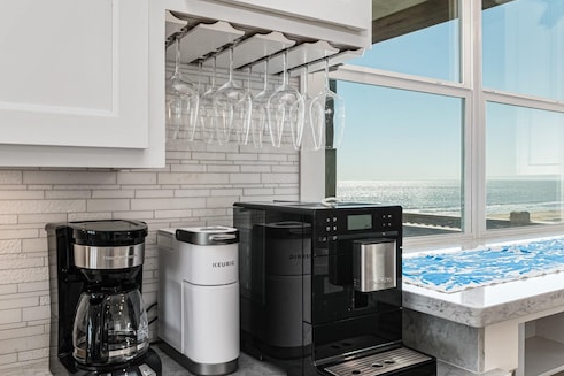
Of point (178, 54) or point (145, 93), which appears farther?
point (178, 54)

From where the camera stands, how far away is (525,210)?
3.06m

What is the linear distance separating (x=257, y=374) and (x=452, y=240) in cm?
161

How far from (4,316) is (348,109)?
1515 millimetres

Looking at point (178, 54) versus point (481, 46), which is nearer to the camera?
point (178, 54)

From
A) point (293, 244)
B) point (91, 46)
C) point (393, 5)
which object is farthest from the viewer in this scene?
point (393, 5)

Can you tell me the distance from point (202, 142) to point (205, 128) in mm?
127

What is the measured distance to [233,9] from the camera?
125cm

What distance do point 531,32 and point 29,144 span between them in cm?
302

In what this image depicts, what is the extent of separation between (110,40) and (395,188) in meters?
1.61

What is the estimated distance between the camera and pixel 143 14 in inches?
44.4

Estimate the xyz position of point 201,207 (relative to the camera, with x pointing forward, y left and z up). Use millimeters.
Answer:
(1650, 252, -62)

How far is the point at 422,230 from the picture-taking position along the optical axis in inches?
99.2

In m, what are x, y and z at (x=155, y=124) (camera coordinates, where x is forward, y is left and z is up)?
(1.16, 0.28, 0.14)

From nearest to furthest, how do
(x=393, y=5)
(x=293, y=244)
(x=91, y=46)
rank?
(x=91, y=46), (x=293, y=244), (x=393, y=5)

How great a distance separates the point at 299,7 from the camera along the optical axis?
132 centimetres

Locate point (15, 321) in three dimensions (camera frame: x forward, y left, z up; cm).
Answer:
(135, 68, -34)

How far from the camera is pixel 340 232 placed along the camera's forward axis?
1.24 m

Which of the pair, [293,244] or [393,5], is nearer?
[293,244]

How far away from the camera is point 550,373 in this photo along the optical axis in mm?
2063

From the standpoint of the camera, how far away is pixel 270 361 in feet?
4.43

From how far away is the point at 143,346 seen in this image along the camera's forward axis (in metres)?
1.24

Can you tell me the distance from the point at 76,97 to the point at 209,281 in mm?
509
